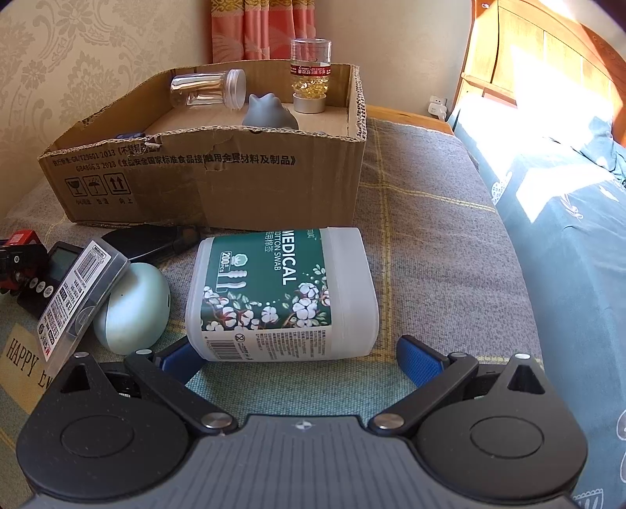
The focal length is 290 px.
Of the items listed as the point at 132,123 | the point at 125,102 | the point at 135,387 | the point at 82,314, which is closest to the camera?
the point at 135,387

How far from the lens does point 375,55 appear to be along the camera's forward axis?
1024mm

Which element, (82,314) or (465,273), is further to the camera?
(465,273)

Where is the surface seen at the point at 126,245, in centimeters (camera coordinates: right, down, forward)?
(-12.2, -1.6, 17.6)

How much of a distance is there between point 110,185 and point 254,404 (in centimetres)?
17.4

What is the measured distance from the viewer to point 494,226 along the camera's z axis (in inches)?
8.61

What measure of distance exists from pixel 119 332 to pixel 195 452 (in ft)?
0.371

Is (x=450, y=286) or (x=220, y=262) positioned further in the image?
(x=450, y=286)

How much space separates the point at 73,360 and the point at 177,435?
2.10 inches

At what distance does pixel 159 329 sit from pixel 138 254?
6.1 cm

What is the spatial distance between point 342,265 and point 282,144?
0.070 meters

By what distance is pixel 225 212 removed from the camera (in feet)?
0.601

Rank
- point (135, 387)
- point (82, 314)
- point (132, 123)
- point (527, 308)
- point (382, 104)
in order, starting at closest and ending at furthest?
1. point (135, 387)
2. point (82, 314)
3. point (527, 308)
4. point (132, 123)
5. point (382, 104)

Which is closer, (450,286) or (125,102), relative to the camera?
(450,286)

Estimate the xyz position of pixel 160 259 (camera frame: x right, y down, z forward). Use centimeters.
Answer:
(-9.8, -0.6, 18.3)

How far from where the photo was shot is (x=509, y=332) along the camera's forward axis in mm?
155

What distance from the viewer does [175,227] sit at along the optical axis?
19.0cm

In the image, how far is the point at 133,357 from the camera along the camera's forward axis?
3.17 inches

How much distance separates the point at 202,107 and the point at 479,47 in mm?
1155

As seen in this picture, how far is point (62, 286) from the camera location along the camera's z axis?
0.477 ft

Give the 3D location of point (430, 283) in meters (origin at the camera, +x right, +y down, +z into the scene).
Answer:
(0.085, 0.010, 0.180)

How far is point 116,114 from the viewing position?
0.760 ft

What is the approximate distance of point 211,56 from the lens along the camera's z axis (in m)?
0.685
